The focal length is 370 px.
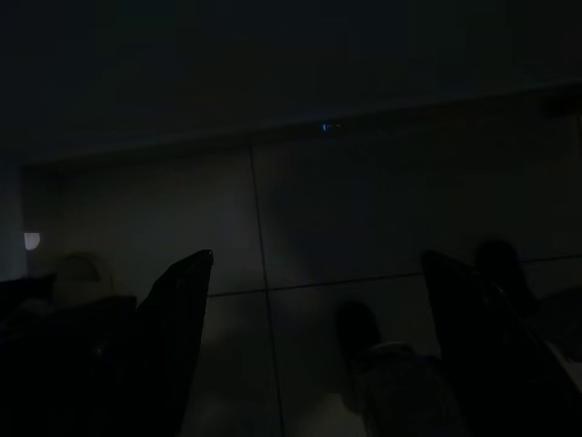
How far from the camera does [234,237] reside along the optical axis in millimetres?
645

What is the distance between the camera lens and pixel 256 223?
2.090 feet

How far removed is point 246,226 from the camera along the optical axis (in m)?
0.64

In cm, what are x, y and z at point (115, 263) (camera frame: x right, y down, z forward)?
(-32.4, 8.0, 67.0)

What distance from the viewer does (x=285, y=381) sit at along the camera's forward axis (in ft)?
2.04

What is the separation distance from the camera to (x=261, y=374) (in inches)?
24.64

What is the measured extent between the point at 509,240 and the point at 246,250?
0.44m

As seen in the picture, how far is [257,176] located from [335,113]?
0.17 meters

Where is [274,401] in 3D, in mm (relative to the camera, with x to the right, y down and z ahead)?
(-28, 311, 621)

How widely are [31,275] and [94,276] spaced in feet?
0.32

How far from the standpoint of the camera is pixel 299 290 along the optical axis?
62.4 cm

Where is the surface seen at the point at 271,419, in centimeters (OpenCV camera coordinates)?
(-3.3, 34.0, 62.0)

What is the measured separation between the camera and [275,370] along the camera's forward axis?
624 mm

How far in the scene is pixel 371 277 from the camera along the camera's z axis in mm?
609

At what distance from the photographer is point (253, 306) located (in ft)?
2.07

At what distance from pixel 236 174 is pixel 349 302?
29.6 cm

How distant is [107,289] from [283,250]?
332mm
